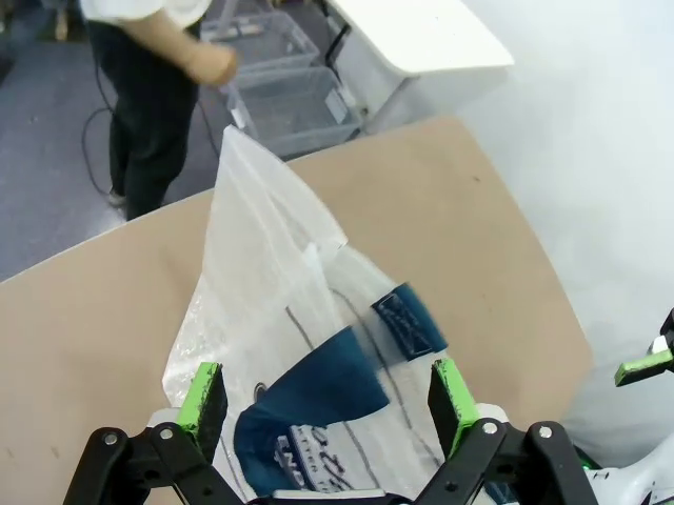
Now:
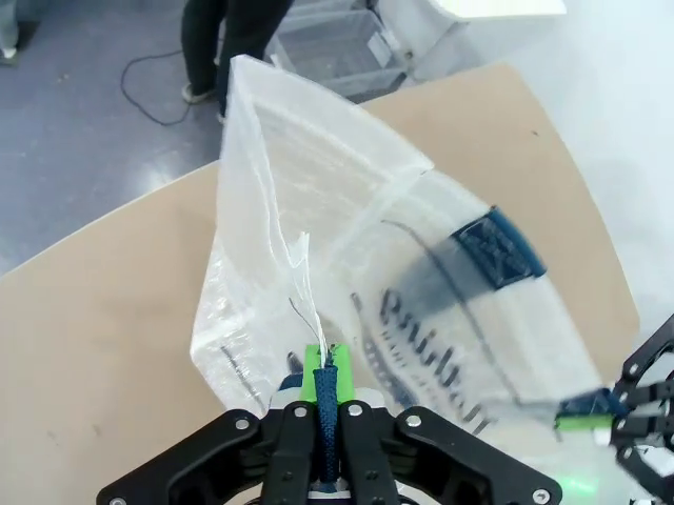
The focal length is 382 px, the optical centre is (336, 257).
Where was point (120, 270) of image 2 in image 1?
[83, 303]
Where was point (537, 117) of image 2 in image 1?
[480, 163]
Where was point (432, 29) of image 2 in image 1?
[386, 85]
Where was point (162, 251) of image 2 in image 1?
[123, 287]
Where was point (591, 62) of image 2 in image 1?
[538, 110]
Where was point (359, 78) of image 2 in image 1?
[316, 133]
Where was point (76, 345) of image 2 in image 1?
[40, 372]
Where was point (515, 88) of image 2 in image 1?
[459, 138]
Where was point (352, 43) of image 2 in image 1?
[309, 100]
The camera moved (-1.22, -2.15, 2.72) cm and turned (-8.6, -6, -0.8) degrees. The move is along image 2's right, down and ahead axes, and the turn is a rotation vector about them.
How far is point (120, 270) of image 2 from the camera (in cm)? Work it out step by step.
Match in image 1: (83, 303)
Lens distortion: too large to triangulate
Depth ≈ 34.0 cm
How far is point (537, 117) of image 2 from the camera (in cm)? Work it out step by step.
Match in image 1: (480, 163)
Lens distortion: too large to triangulate
Depth ≈ 57.2 cm
